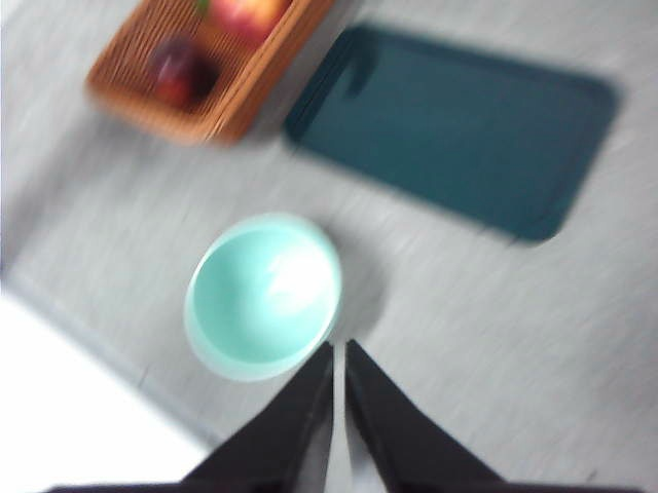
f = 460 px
What is the distance between the camera and the spot at [155, 232]?
46.0 centimeters

Give the 3D distance separating the spot at [447, 453] and the spot at [77, 63].
67.6 centimeters

Any idea how far the spot at [505, 306] is from the spot at [155, 232]?
33.1 centimeters

Say which is nearer to the lens: the spot at [378, 29] or the spot at [641, 34].
the spot at [641, 34]

depth from camera for the spot at [377, 385]
9.5 centimeters

